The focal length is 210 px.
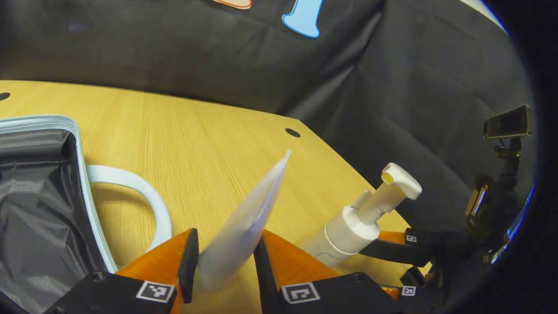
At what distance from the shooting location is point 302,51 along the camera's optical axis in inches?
23.52

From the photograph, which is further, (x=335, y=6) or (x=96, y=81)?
(x=335, y=6)

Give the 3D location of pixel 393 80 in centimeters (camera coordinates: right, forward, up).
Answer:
(47.6, 68.3, 32.4)

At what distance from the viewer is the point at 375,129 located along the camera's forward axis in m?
0.757

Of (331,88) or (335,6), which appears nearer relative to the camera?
(335,6)

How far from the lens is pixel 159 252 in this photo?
93 mm

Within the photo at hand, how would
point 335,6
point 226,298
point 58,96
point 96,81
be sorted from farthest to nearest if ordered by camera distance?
1. point 335,6
2. point 96,81
3. point 58,96
4. point 226,298

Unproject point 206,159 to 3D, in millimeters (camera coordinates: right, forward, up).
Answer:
(-121, 333, -5)

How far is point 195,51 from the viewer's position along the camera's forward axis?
433 millimetres

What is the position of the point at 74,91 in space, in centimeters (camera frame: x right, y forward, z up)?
(-47.4, 28.9, 18.0)

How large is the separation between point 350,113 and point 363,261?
2.085 feet

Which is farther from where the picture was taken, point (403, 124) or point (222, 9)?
point (403, 124)

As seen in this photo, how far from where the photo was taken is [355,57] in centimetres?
72.8

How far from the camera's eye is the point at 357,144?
78.9 centimetres

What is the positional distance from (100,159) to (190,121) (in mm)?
241

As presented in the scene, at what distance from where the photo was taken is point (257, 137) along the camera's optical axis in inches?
19.57

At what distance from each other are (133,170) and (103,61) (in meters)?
0.376

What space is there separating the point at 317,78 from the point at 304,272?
72.5 centimetres

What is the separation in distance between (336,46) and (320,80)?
0.167 metres

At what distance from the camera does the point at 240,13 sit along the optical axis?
0.415 meters

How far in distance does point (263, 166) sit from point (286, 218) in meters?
0.137

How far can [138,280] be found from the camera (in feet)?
0.187

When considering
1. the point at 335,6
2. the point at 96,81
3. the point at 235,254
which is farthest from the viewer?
the point at 335,6
